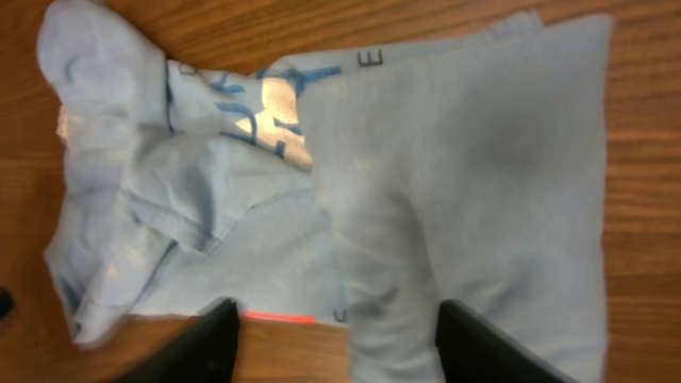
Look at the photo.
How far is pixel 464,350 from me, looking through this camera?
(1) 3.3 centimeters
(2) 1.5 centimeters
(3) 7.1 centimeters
3
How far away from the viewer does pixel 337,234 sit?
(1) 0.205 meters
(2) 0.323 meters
1
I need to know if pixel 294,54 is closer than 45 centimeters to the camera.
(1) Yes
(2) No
1
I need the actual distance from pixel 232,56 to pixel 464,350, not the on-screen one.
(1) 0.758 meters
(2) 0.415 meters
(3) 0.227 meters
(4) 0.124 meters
3
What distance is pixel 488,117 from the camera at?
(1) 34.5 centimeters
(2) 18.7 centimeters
2
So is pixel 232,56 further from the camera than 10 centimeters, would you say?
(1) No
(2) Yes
2
